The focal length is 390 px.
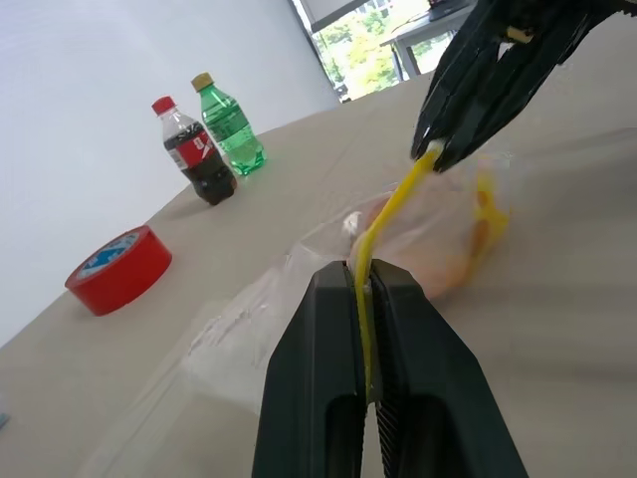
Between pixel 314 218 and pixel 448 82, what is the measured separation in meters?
0.248

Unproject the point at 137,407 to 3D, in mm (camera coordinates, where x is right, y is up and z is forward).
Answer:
(-126, -113, 269)

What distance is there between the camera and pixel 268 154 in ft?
2.243

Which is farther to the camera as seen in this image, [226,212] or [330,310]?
[226,212]

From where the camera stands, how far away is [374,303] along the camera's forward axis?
0.268ft

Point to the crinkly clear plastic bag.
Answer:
[261, 327]

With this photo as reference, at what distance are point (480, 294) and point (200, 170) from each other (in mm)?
453

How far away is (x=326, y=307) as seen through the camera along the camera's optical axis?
0.238 feet

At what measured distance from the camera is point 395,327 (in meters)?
0.068

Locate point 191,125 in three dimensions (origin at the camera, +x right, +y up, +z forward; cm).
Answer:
(-17.8, 16.3, 54.0)

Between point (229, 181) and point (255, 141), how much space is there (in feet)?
0.281

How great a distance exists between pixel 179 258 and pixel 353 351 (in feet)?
1.503

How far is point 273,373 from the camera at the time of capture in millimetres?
65

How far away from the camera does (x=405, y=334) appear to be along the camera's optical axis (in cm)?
6.7

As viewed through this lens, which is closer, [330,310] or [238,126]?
[330,310]

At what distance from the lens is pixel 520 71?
145mm

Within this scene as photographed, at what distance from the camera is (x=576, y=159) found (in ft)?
0.831

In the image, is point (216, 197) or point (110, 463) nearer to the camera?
point (110, 463)
